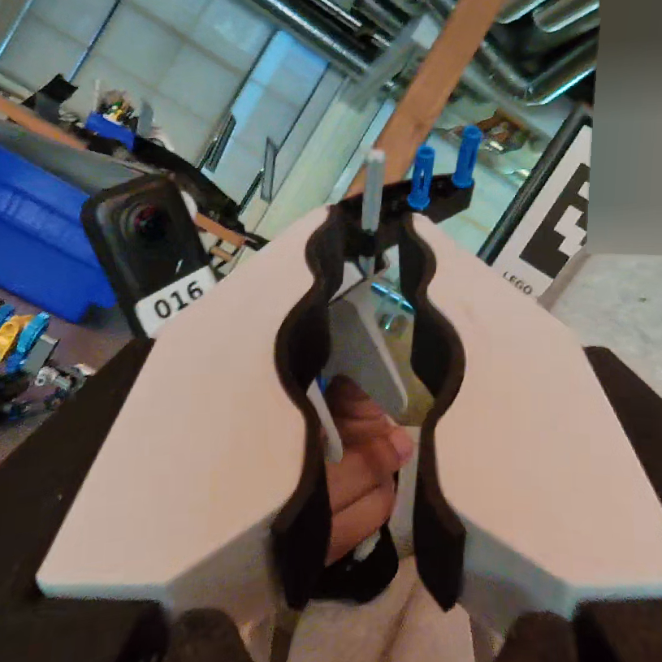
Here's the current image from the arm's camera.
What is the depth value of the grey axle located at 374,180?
14.2 centimeters
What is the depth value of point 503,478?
7.5 centimeters
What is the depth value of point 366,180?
14.4 centimeters
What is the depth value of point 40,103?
204.7 centimeters
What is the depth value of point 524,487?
7.4 centimeters
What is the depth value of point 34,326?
33.1 centimeters
